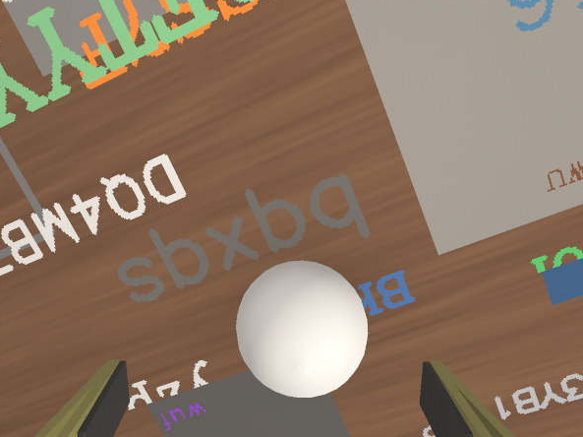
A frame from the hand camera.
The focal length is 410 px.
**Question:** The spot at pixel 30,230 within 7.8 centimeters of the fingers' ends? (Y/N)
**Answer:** N

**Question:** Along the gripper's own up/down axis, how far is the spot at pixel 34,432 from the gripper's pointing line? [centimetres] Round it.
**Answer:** A correction of 7 centimeters down.

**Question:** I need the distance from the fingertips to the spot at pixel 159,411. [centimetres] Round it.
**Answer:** That's about 10 centimeters.

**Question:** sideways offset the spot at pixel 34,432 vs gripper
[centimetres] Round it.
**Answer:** Estimate: 11 centimeters left.

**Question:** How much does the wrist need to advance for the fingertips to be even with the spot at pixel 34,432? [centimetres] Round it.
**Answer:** About 6 centimeters along the axis.

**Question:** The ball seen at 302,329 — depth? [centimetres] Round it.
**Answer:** That's 12 centimeters.

